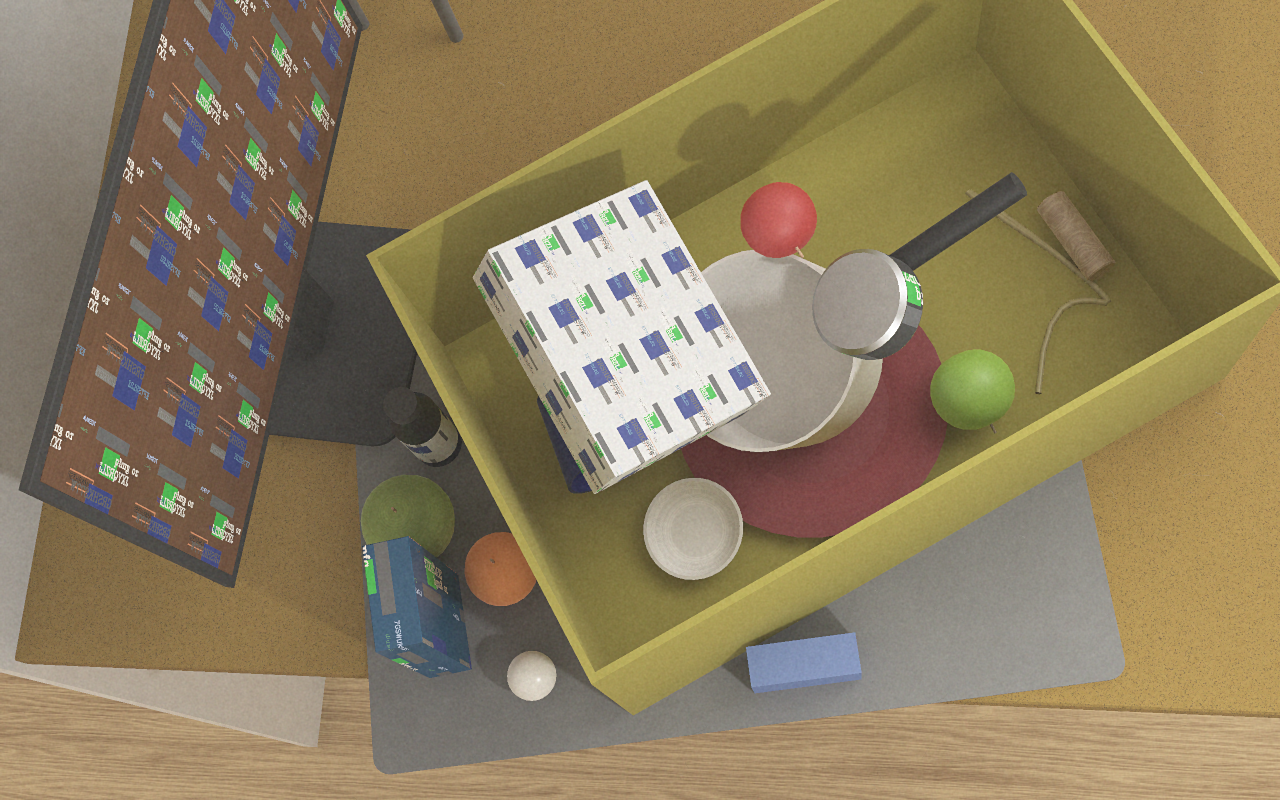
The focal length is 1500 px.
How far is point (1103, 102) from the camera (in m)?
1.247
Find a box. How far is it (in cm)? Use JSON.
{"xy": [619, 334], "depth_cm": 119.4}
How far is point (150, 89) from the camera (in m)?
1.058
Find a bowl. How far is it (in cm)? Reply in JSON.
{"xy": [693, 528], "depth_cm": 133.9}
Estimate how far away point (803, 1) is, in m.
1.503
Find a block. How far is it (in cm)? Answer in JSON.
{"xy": [804, 663], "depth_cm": 125.9}
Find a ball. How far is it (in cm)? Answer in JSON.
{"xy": [531, 675], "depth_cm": 128.8}
